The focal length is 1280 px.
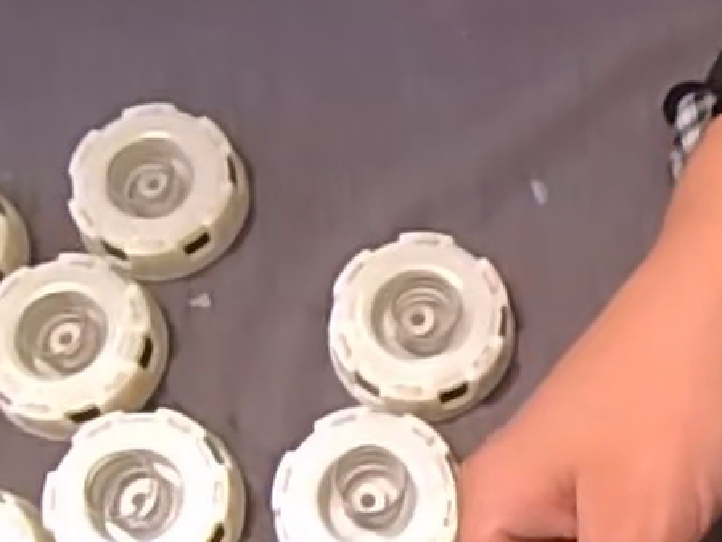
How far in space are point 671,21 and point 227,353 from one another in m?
0.208

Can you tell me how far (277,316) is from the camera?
447 mm

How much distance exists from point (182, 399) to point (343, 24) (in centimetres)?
16.1

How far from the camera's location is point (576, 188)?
0.461 m

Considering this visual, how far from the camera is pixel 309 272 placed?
454 millimetres

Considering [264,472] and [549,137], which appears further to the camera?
[549,137]

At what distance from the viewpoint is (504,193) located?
1.524 ft

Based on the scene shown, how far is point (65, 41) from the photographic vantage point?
0.515 meters

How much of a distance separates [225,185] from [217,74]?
0.059 m

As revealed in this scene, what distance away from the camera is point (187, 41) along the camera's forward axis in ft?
1.654

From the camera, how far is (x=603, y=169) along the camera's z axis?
46.2 centimetres

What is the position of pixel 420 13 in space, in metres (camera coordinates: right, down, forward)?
(0.024, -0.101, 0.504)

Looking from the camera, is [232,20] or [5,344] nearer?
[5,344]

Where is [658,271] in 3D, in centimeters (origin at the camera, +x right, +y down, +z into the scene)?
(7.0, 0.0, 29.6)

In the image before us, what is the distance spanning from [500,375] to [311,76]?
0.473 feet

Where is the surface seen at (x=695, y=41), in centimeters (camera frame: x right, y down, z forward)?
(12.5, -8.6, 47.7)

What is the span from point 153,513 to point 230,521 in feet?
0.089

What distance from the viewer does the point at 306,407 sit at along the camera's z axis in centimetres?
42.7

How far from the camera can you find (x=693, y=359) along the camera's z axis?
286mm

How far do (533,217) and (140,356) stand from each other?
0.147 meters
